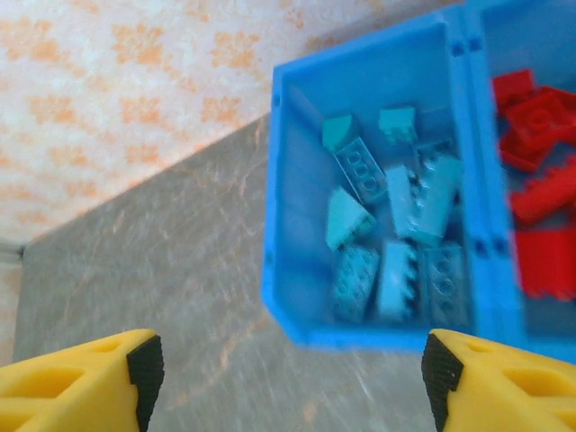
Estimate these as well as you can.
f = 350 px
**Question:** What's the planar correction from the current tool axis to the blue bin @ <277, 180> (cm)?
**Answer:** Move 1.2 centimeters to the left and 2.6 centimeters down.

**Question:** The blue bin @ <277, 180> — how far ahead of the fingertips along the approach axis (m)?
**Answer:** Approximately 0.193 meters.

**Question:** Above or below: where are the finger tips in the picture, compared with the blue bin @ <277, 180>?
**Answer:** The finger tips appear below the blue bin @ <277, 180> in the picture.

